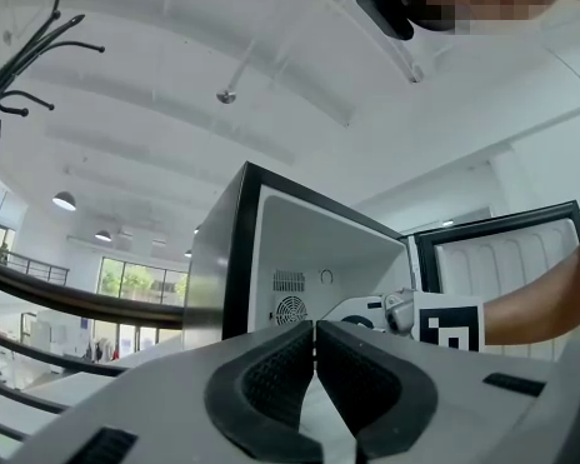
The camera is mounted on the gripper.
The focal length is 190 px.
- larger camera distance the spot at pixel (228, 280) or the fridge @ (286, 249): The fridge @ (286, 249).
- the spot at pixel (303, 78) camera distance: 2.32 meters.
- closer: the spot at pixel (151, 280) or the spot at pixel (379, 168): The spot at pixel (379, 168).
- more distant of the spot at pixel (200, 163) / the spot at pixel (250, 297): The spot at pixel (200, 163).
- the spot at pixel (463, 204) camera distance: 2.85 meters.
